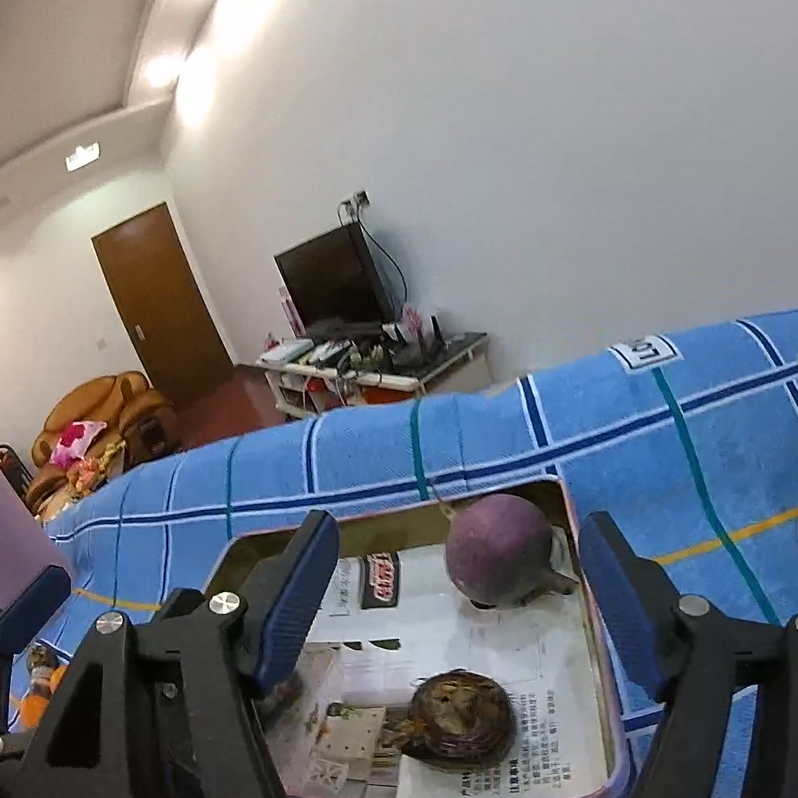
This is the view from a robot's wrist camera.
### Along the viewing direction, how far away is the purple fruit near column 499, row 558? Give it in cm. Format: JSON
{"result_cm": 16.7}

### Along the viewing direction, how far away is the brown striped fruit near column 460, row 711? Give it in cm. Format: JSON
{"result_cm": 12.5}

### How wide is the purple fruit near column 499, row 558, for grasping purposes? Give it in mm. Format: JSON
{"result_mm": 47}

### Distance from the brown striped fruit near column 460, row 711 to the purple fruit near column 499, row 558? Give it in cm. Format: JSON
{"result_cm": 6.5}

